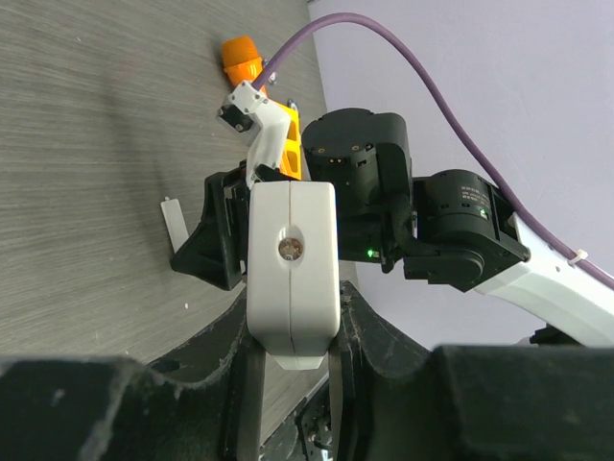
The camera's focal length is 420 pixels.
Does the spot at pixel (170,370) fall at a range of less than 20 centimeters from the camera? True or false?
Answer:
true
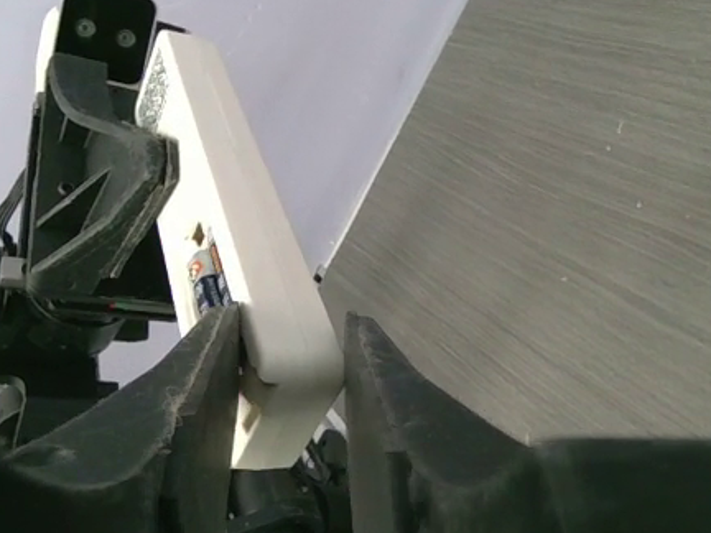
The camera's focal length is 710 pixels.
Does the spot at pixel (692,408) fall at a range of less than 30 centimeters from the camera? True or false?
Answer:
false
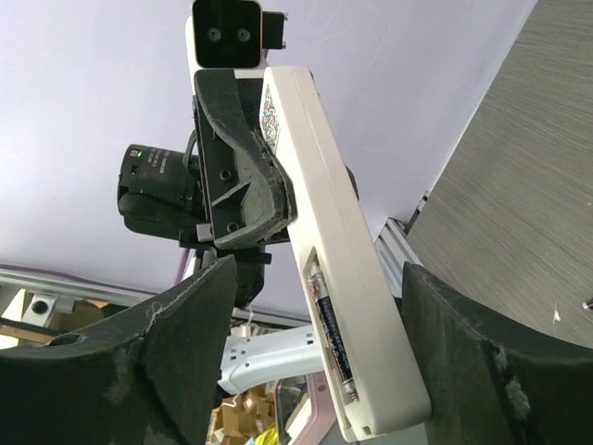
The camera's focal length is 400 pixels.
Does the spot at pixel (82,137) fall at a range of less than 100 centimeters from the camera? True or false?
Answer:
true
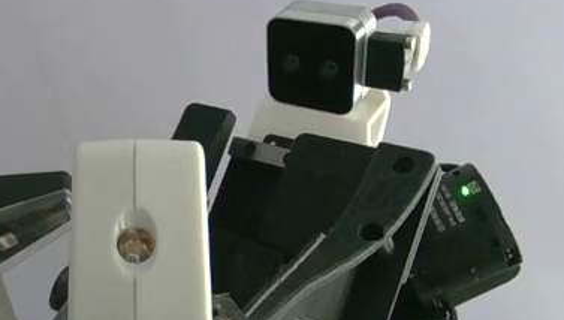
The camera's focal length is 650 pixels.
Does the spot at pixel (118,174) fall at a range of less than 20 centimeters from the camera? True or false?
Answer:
true
